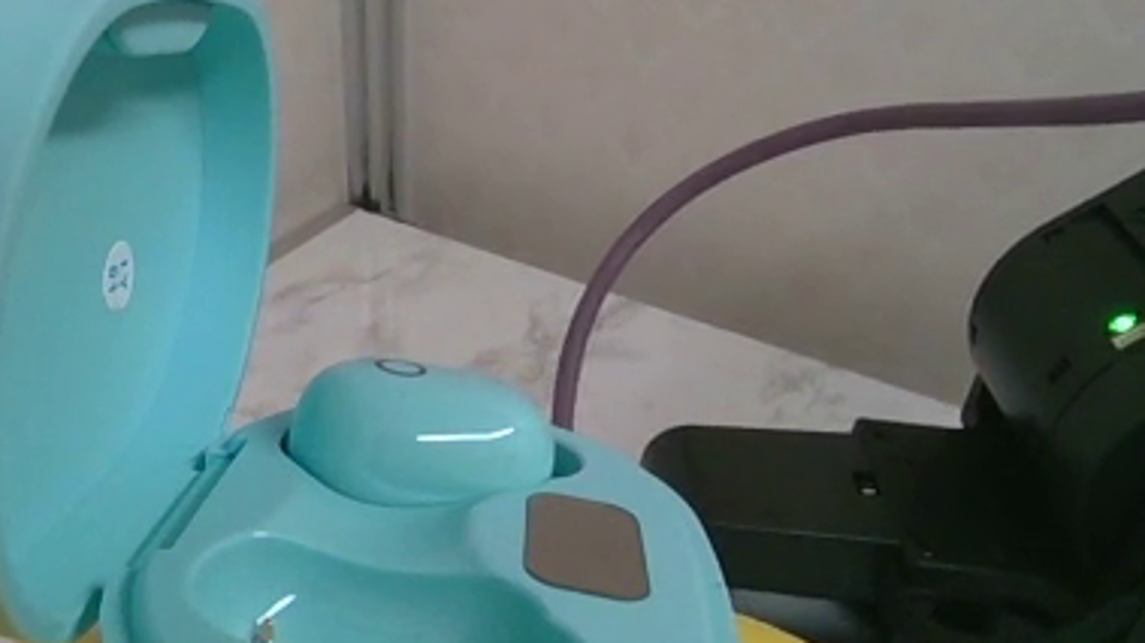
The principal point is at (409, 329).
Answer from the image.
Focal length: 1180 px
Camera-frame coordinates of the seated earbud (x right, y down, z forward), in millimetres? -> (0, 8, 94)
